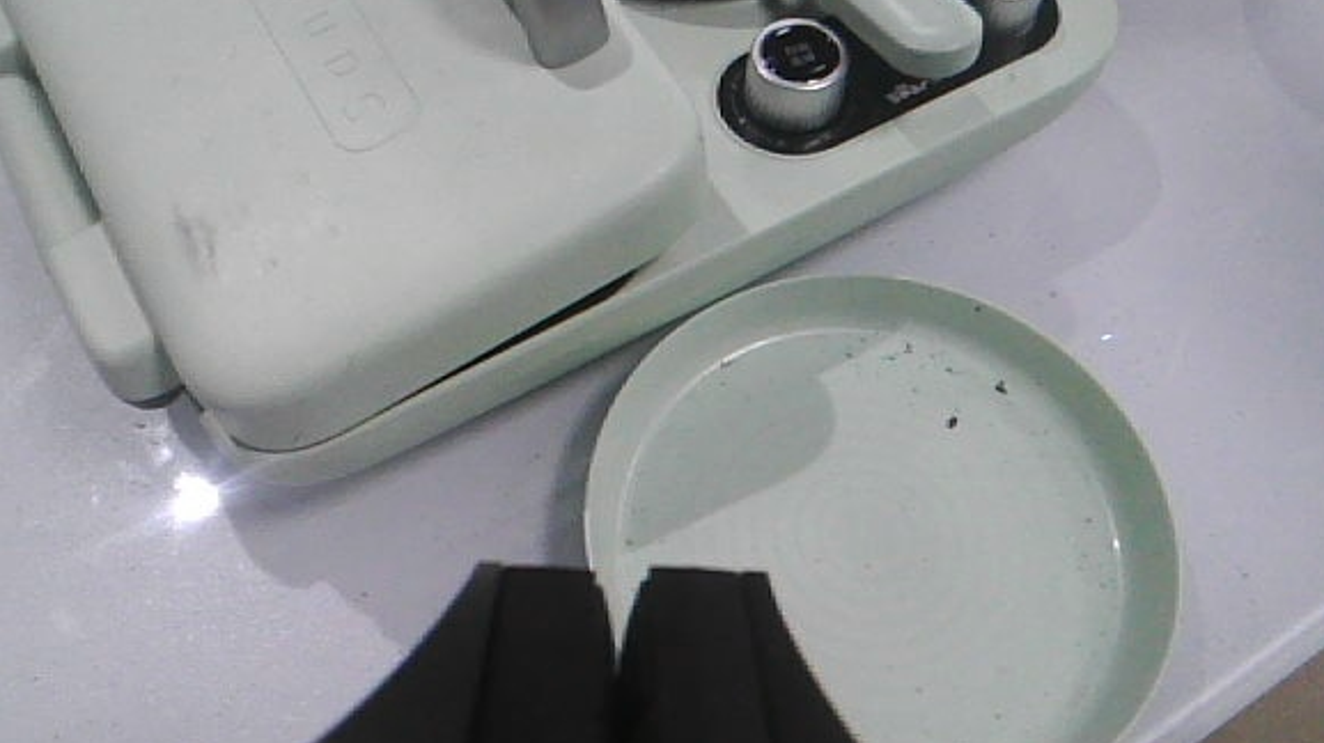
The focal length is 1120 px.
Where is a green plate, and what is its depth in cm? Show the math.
Position in the image: (946, 501)
Edges: (645, 361), (1151, 686)
Size in pixels = √((1151 - 645)² + (686 - 361)²) = 601 px
Actual size ≈ 18.4 cm
Distance = focal length × actual size / size in pixels = 1120 × 18.4 / 601 = 34.3 cm
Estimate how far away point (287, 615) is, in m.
0.363
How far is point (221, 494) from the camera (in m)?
0.384
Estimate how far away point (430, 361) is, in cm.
31.8
